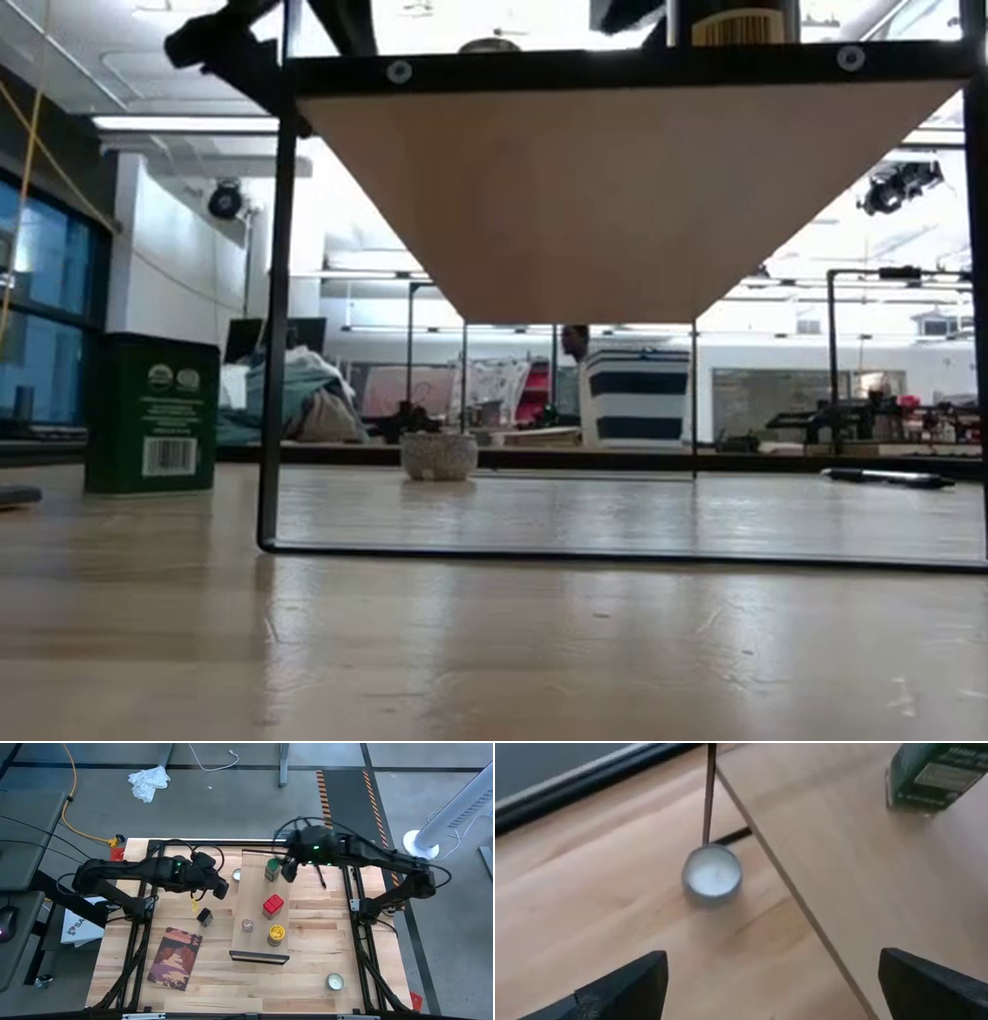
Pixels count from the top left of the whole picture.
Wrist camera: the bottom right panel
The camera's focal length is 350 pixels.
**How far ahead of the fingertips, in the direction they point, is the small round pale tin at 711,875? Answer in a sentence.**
Along the tool axis, the small round pale tin at 711,875 sits beyond the tool tip by 0.248 metres.

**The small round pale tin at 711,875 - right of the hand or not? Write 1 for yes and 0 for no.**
0

